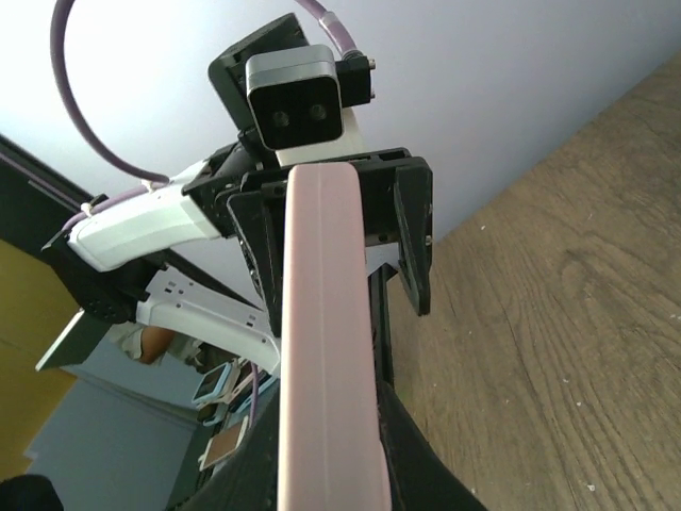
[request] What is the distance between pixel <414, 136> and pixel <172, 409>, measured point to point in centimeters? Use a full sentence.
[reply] Measured in 3D, the distance from pixel <414, 136> to pixel <172, 409> is 339.0 cm.
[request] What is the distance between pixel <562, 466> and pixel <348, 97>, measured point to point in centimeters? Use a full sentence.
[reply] Measured in 3D, the distance from pixel <562, 466> to pixel <348, 97> is 34.5 cm.
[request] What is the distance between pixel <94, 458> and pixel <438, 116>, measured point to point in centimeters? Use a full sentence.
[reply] Measured in 3D, the distance from pixel <94, 458> to pixel <438, 116> is 342.8 cm.
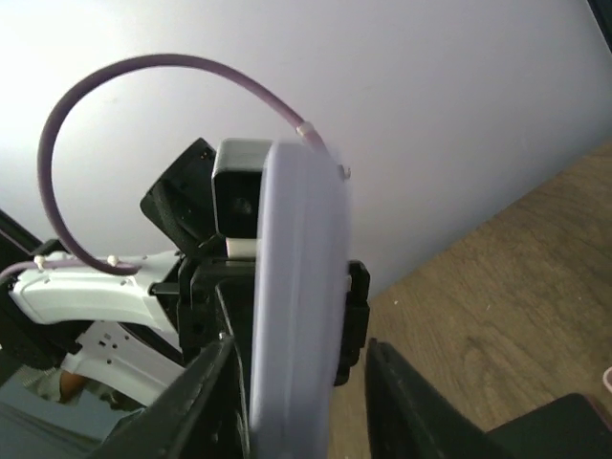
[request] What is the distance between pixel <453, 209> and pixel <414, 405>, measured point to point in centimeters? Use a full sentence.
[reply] Measured in 3D, the distance from pixel <453, 209> to pixel <414, 405> is 70.5 cm.
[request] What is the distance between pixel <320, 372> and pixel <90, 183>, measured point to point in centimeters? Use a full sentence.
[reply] Measured in 3D, the distance from pixel <320, 372> to pixel <90, 183> is 73.1 cm.
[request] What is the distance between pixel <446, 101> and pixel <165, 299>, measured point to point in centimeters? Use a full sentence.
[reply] Measured in 3D, the distance from pixel <446, 101> to pixel <165, 299> is 55.2 cm.
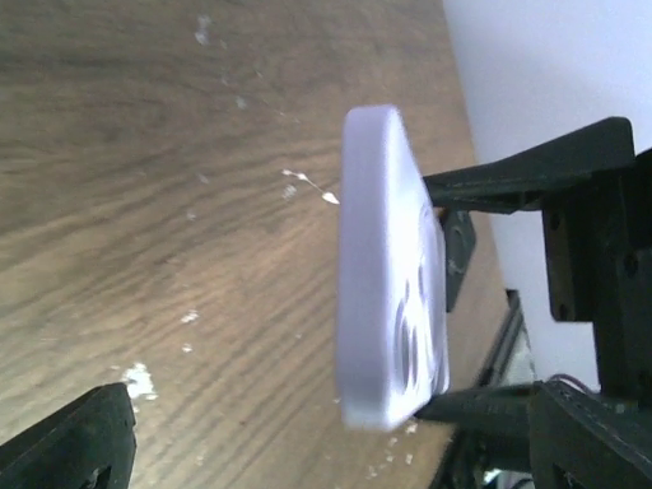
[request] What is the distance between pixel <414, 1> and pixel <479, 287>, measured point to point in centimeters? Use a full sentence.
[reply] Measured in 3D, the distance from pixel <414, 1> to pixel <479, 287> is 36.9 cm.
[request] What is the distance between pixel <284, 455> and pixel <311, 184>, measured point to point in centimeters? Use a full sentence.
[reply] Measured in 3D, the distance from pixel <284, 455> to pixel <311, 184> is 18.3 cm.
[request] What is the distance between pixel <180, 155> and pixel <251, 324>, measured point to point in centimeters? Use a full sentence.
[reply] Measured in 3D, the distance from pixel <180, 155> to pixel <251, 324> is 10.5 cm.
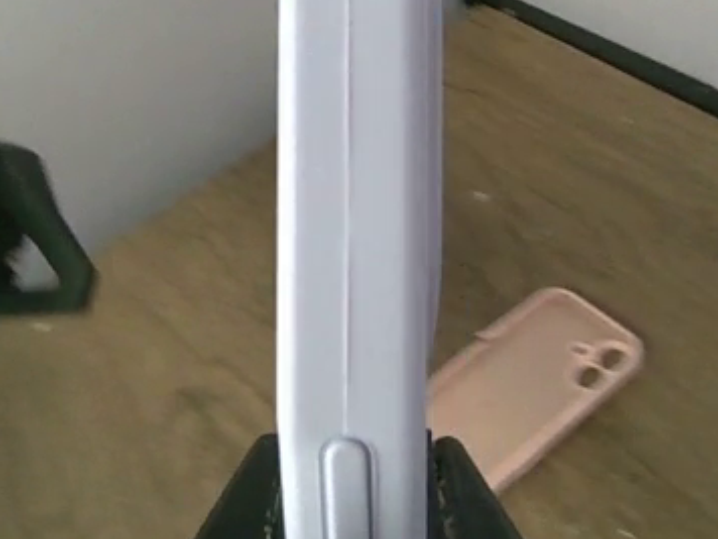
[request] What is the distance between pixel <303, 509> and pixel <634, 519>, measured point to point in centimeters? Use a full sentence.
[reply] Measured in 3D, the distance from pixel <303, 509> to pixel <634, 519> is 38.1 cm.
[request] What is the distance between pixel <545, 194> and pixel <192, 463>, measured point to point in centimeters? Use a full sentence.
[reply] Measured in 3D, the distance from pixel <545, 194> to pixel <192, 463> is 30.2 cm.
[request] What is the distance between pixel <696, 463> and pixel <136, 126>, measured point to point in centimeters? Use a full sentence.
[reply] Measured in 3D, the distance from pixel <696, 463> to pixel <136, 126> is 54.6 cm.
